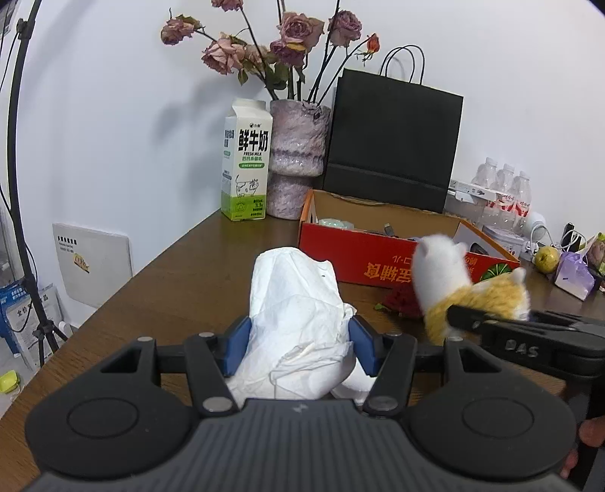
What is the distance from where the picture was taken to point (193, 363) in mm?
78

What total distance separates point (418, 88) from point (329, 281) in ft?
1.583

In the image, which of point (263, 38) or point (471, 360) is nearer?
point (471, 360)

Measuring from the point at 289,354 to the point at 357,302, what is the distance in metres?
0.201

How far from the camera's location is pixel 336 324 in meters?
0.147

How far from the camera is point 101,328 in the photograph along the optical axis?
209 millimetres

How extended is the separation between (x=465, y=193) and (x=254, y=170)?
43.2 cm

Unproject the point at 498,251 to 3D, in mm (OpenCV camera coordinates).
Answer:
(323, -2, 380)

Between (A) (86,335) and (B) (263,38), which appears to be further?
(B) (263,38)

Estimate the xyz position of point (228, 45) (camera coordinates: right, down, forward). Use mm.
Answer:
(-117, -331, 351)

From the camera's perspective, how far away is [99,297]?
856mm

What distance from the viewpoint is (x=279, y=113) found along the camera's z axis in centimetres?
48.9

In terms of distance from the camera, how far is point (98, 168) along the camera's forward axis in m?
0.680

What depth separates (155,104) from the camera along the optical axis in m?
0.602

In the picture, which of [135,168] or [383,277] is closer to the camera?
[383,277]

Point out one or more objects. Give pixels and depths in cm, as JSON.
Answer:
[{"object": "brown wooden table", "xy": [197, 272], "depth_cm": 33.3}, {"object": "crumpled white tissue", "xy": [299, 321], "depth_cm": 14.3}, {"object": "mottled vase", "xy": [297, 159], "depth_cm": 51.5}, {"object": "black paper bag", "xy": [393, 140], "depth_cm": 49.8}, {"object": "milk carton", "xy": [246, 161], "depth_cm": 49.0}]

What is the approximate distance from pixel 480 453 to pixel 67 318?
4.865ft

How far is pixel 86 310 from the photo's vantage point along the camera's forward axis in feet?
2.962
